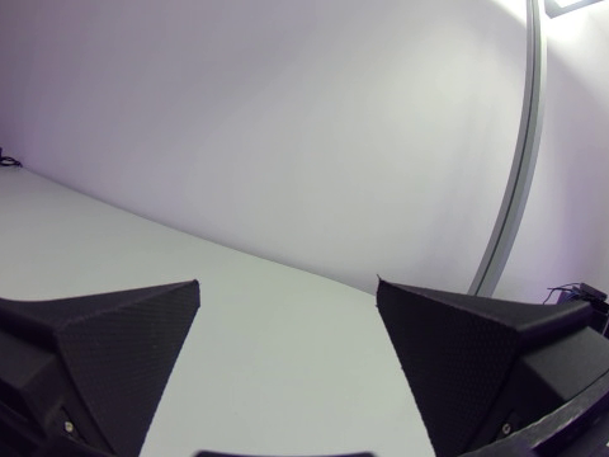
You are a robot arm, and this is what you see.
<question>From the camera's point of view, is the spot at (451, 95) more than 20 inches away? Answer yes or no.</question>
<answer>Yes.</answer>
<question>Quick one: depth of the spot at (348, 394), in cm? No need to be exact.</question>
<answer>About 35 centimeters.</answer>
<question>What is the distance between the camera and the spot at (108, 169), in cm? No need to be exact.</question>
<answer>About 71 centimeters.</answer>
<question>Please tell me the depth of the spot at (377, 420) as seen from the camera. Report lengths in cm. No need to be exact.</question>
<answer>About 30 centimeters.</answer>
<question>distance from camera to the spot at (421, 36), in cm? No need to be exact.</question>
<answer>About 70 centimeters.</answer>
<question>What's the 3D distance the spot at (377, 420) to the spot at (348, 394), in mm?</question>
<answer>About 59 millimeters.</answer>
